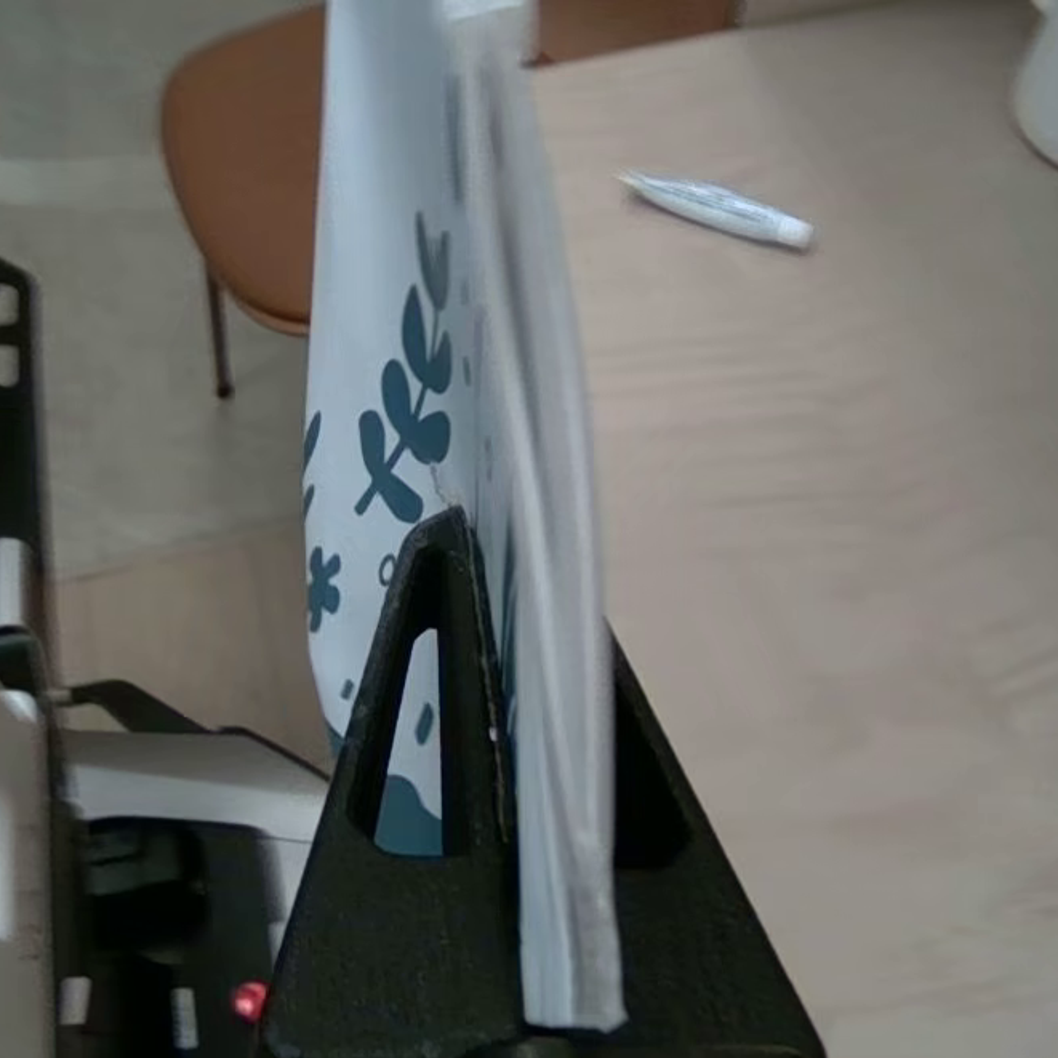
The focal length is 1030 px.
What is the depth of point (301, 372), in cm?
154.0
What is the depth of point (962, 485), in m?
0.340
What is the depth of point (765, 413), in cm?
36.0
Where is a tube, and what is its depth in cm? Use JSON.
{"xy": [719, 210], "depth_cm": 40.5}
